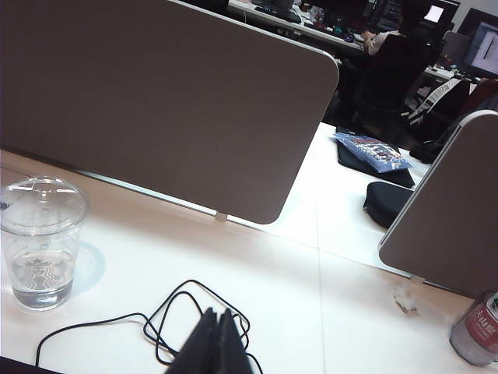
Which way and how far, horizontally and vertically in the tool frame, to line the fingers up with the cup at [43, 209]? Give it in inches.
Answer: Move the gripper 8.6 in left and 5.4 in down.
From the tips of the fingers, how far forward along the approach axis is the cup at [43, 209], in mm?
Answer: It's 243 mm.
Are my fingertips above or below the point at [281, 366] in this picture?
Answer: The fingertips appear above the point at [281, 366] in the picture.
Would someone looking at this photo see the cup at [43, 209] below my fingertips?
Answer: No.
